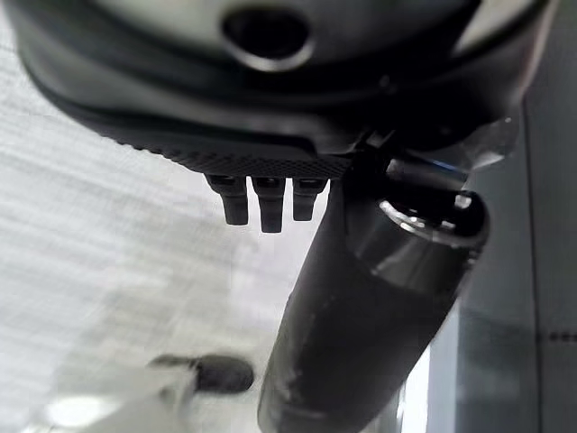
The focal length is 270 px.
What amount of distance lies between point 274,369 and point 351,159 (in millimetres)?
71

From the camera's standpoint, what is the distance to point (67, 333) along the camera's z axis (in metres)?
0.476

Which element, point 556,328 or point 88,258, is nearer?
point 88,258

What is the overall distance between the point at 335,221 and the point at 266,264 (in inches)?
22.68

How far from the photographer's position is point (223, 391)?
529 mm

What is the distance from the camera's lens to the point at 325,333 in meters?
0.072

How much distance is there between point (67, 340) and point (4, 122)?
1.451 feet

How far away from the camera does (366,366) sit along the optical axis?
71 mm

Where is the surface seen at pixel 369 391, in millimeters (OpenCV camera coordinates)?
(18, 44, 74)

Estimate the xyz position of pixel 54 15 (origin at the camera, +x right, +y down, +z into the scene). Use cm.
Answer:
(-3.7, -3.1, 3.9)

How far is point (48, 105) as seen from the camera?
55.7 centimetres

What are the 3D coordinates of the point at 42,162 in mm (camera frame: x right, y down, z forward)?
(-507, -125, 529)

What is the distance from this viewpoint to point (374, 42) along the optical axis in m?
0.040

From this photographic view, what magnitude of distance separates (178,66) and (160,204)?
1.994ft

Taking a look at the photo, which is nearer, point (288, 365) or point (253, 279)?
point (288, 365)

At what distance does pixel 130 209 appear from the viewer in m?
0.561

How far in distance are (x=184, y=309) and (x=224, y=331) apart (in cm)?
9.1

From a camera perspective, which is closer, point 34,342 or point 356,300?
point 356,300

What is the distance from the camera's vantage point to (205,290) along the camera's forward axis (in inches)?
22.47

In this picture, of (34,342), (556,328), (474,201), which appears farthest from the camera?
(556,328)

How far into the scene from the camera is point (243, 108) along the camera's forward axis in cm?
5.1

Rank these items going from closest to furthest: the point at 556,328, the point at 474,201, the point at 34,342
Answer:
the point at 474,201
the point at 34,342
the point at 556,328

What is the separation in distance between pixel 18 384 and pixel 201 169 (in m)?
0.624
